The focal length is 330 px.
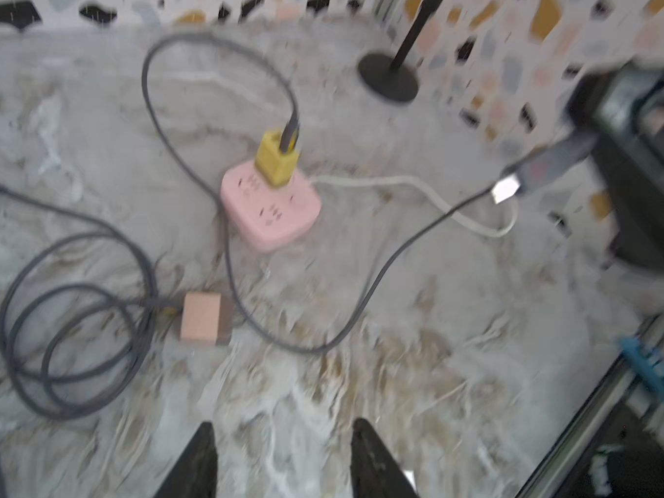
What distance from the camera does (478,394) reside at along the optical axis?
15.41 inches

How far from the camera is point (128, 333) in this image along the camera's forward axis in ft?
0.89

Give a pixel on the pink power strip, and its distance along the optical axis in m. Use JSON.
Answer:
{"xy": [271, 210], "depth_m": 0.354}

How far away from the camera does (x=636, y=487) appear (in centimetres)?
36.0

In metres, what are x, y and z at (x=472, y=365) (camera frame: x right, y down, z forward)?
(0.156, 0.125, 0.406)

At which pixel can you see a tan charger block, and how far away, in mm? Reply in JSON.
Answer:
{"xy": [201, 318], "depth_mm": 277}

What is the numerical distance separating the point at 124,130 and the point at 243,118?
15.4 centimetres

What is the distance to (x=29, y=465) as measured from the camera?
20.7cm

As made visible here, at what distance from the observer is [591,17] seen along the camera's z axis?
0.54 meters

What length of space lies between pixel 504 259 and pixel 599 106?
1.413 ft

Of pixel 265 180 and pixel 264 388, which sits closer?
pixel 264 388

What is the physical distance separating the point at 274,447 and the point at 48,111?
417 millimetres

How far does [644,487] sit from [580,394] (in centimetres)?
10.7

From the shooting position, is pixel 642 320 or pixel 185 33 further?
pixel 642 320

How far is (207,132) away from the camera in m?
0.41

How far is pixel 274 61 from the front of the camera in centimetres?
52.6

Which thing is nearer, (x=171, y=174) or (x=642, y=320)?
(x=171, y=174)

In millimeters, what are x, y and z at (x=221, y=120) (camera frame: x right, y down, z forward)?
(-150, -161, 426)

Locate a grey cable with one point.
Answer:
(367,295)

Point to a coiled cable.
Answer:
[72, 351]

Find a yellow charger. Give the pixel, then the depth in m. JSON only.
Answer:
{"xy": [276, 159], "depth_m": 0.336}

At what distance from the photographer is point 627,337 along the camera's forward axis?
1.751 feet
